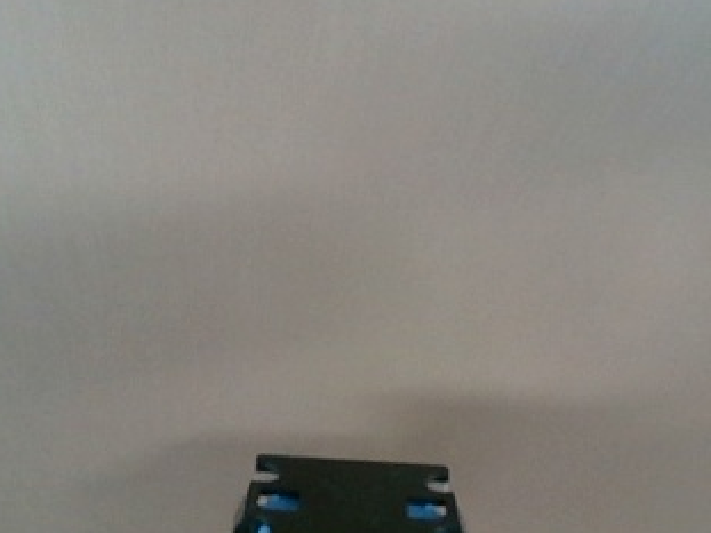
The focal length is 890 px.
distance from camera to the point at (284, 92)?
6.7 inches
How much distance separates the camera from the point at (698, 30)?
6.6 inches
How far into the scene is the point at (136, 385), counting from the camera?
7.2 inches
